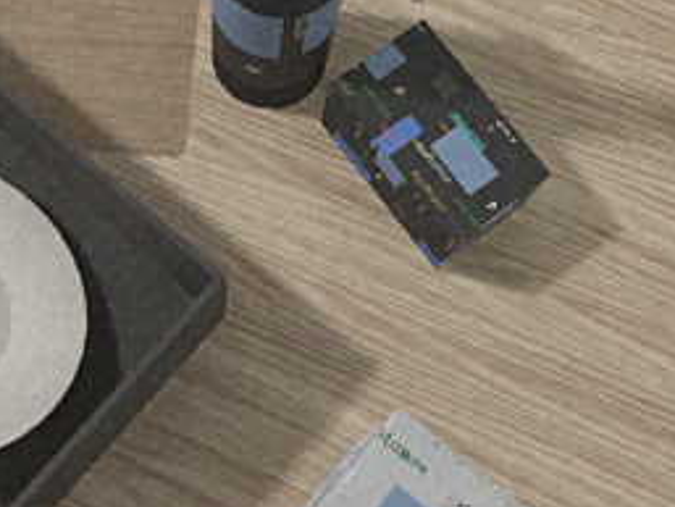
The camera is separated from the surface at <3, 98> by 715 mm.
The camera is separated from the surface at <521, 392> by 818 mm.
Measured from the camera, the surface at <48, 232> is 790 mm away.
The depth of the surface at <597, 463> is 813 mm.
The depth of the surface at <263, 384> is 803 mm.
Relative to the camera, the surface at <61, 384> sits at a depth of 749 mm.
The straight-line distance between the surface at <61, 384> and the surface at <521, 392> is 279 mm.
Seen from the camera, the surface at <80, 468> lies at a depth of 745 mm.
